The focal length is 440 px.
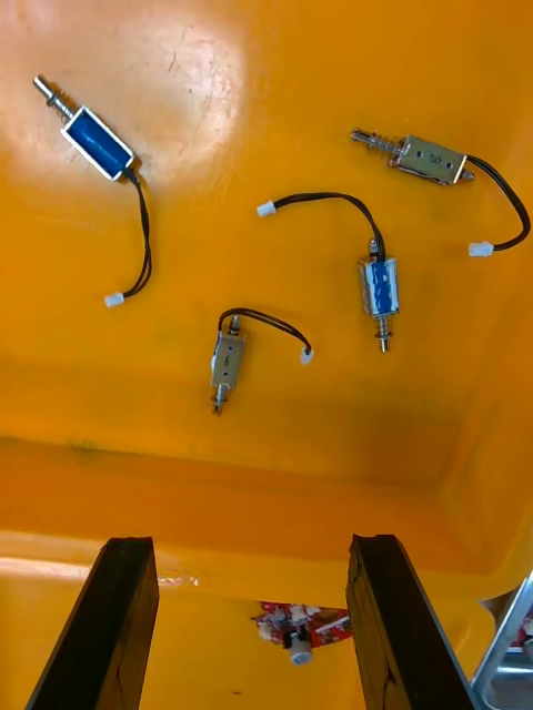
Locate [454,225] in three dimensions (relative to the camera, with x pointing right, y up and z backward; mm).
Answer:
(102, 61, -223)

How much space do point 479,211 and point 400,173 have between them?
4.6cm

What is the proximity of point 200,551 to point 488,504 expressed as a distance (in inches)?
6.15

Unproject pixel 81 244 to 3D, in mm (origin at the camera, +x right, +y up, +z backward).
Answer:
(-88, 51, -221)

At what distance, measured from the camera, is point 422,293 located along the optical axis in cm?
23.6

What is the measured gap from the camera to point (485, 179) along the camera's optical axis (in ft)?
0.706

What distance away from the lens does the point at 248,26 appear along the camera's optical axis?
190mm

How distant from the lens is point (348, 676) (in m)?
0.346

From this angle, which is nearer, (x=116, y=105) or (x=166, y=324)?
(x=116, y=105)

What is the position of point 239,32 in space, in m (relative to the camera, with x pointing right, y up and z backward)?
(-0.007, 0.138, -0.191)

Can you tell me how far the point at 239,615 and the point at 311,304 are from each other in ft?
0.783

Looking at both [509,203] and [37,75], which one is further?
[509,203]

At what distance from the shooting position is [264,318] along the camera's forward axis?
23.7 cm

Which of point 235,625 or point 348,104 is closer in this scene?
point 348,104

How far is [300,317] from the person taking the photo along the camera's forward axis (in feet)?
0.784

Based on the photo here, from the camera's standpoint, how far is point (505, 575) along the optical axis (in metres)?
0.222

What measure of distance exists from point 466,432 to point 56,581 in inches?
9.57

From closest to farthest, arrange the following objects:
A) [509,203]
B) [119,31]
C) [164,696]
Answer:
[119,31]
[509,203]
[164,696]

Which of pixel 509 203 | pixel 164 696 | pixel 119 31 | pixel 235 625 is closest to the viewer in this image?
pixel 119 31

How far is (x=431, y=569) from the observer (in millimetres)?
223

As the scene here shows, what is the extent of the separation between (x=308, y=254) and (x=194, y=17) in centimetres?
11.7

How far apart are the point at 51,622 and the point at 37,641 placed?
2.4 cm

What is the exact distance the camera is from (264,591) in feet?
0.727
